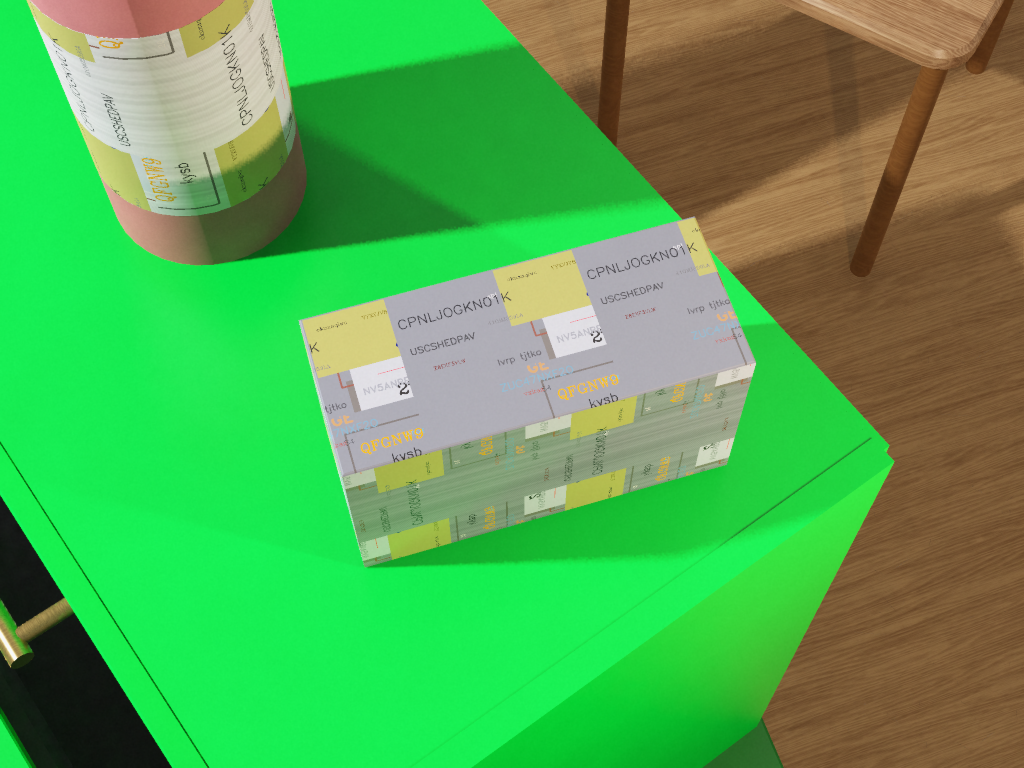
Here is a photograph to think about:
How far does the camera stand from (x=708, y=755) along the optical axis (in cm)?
99.6

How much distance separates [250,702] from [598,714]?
152mm

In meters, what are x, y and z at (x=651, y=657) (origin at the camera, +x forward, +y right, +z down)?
(0.653, 0.057, 0.112)

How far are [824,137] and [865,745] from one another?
83.4cm

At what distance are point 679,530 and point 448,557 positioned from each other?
0.09 metres

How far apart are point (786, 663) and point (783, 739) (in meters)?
0.94

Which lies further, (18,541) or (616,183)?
(18,541)

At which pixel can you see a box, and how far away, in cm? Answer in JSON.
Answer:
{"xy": [529, 388], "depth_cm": 56.9}

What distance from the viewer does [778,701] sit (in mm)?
1823

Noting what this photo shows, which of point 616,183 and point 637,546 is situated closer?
point 637,546

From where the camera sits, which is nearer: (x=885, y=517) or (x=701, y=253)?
(x=701, y=253)

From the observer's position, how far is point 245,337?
0.68m

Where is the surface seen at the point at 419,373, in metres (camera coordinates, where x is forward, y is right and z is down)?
(0.572, -0.033, -0.004)

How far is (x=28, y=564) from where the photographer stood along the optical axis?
852 millimetres

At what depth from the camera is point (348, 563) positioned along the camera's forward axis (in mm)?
638

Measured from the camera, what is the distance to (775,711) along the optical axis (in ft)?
5.96

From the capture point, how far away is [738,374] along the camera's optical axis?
579mm

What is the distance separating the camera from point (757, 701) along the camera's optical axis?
0.95 meters
